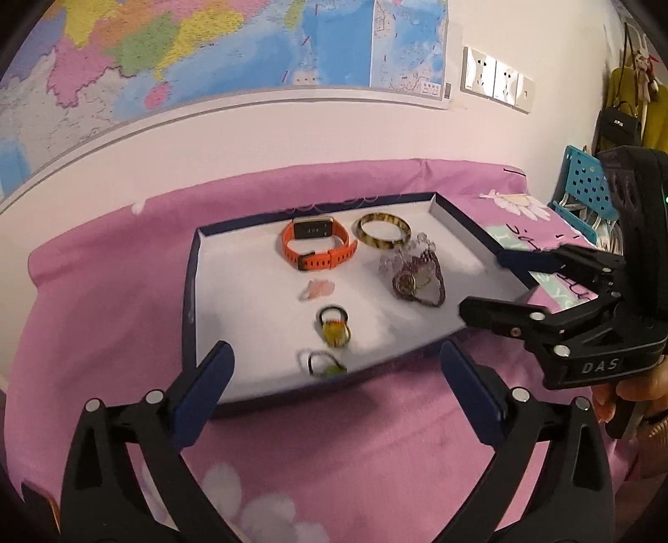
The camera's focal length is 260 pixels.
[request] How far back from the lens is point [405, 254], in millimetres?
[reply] 234mm.
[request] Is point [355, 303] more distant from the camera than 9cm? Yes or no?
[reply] Yes.
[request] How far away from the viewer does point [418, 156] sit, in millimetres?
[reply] 388mm.
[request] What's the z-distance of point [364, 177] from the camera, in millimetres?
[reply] 355mm.
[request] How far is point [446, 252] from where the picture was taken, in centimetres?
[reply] 26.9cm.
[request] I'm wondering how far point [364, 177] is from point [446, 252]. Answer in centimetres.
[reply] 16.5cm.
